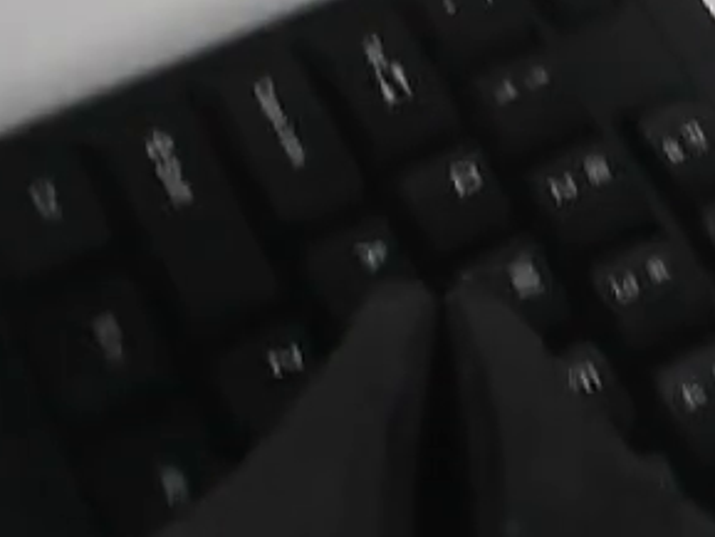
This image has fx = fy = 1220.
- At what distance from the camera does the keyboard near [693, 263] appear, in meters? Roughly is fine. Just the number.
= 0.19
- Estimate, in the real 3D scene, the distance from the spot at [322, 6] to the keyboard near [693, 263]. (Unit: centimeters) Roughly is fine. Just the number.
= 7
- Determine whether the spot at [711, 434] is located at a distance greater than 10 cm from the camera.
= yes
